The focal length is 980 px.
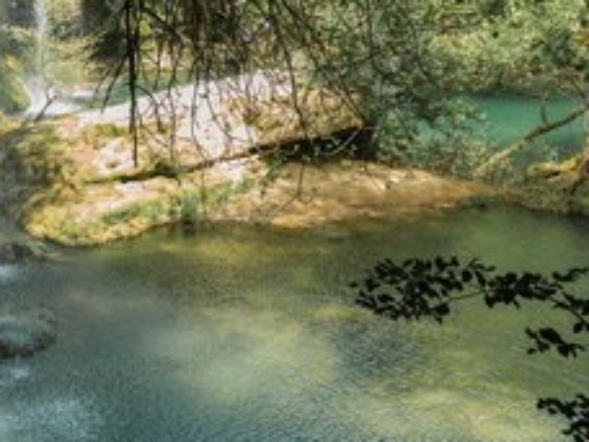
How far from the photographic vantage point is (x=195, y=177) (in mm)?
16614

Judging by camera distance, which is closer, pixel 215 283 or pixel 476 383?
pixel 476 383

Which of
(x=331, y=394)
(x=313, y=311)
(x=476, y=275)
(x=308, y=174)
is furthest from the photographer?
(x=308, y=174)

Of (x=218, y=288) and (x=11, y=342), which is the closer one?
(x=11, y=342)

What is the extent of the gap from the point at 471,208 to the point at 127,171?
20.2ft

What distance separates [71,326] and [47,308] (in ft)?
2.01

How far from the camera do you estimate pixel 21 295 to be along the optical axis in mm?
12907

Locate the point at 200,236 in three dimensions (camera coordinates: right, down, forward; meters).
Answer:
(-1.54, 0.24, 15.75)

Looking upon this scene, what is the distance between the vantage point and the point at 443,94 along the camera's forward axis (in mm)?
16298

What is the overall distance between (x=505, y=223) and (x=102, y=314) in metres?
7.79

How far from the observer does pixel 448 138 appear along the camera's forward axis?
733 inches

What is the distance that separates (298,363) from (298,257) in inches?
138

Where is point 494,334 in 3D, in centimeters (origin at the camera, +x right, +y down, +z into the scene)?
(249, 142, 1283)

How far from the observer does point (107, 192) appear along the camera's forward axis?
641 inches

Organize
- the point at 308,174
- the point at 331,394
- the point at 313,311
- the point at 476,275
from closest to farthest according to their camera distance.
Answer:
the point at 476,275, the point at 331,394, the point at 313,311, the point at 308,174

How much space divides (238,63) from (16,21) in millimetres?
19004

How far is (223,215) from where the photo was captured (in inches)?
650

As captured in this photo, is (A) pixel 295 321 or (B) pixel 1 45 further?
(B) pixel 1 45

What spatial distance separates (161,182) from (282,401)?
6790 millimetres

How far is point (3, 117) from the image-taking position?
1898 cm

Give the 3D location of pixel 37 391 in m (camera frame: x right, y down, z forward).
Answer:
(-2.78, 1.83, 10.45)

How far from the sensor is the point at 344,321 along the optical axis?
12938 millimetres

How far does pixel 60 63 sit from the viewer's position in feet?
69.1
